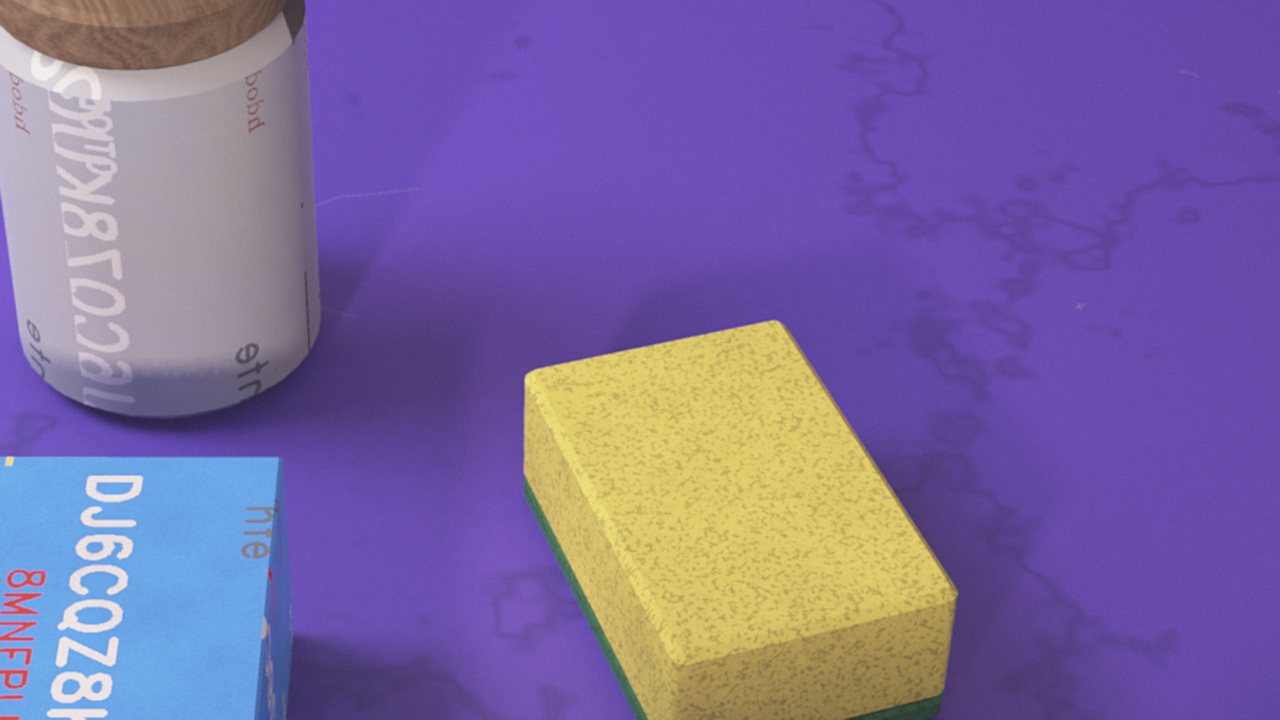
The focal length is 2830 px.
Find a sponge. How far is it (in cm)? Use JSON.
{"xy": [734, 535], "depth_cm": 62.8}
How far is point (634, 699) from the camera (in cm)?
63.5
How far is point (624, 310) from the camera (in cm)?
75.3
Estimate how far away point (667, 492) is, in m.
0.64
